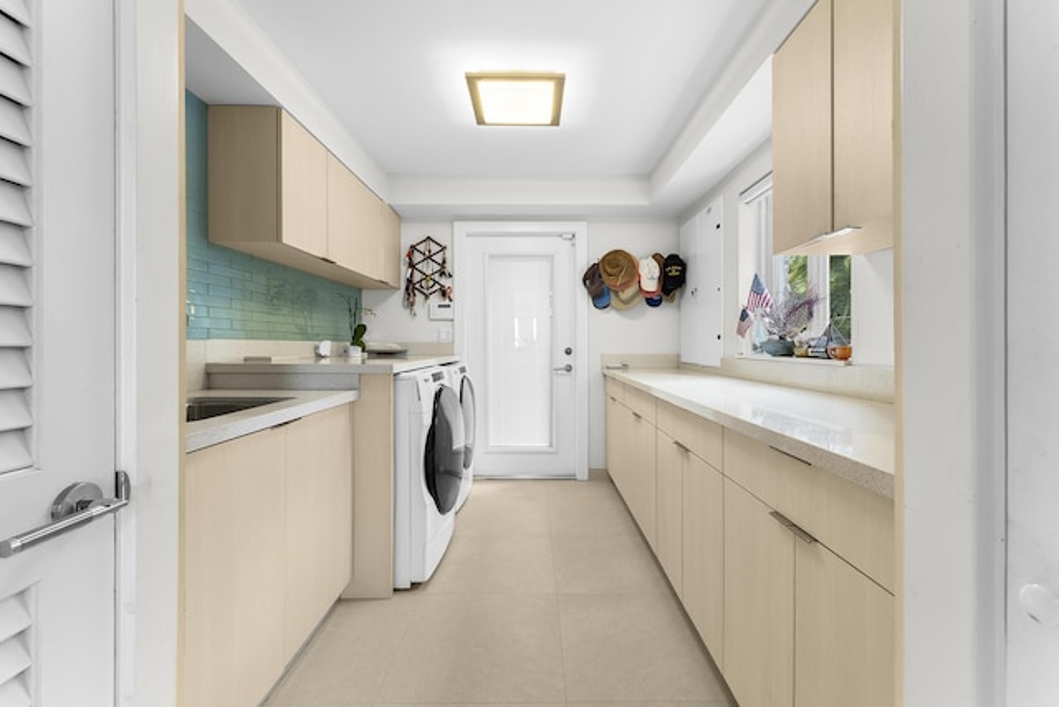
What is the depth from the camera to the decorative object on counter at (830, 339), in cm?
203.9
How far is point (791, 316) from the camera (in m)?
2.35
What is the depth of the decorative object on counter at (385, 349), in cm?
310.2
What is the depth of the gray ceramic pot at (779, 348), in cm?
242.5
